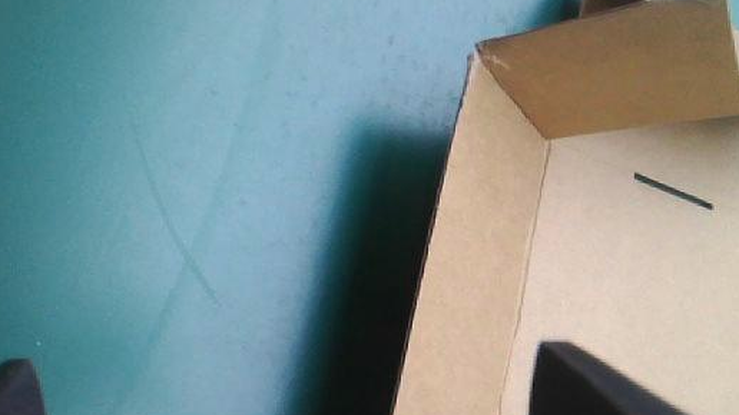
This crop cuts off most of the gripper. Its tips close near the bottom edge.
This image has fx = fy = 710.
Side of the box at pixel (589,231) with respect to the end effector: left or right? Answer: Measured against the claw, the box at pixel (589,231) lies right.
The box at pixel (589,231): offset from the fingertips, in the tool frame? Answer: Measured from the fingertips in the gripper's own frame, the box at pixel (589,231) lies 16.1 cm to the right, 6.6 cm down and 23.9 cm forward.
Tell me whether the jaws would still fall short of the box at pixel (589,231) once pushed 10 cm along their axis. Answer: Yes
